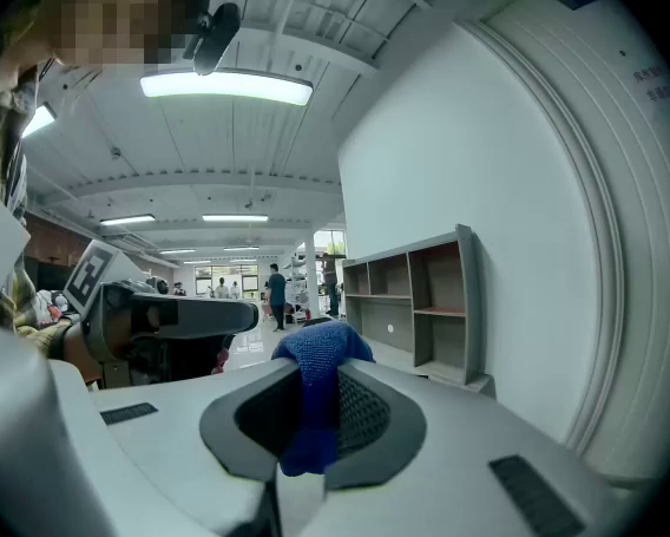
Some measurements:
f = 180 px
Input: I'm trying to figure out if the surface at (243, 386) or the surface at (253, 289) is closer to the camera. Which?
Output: The surface at (243, 386) is closest.
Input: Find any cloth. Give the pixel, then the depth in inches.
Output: (314, 394), 3.4 inches
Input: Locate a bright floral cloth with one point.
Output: The camera can't see the bright floral cloth from here.
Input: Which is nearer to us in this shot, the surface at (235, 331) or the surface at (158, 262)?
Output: The surface at (235, 331) is closer.
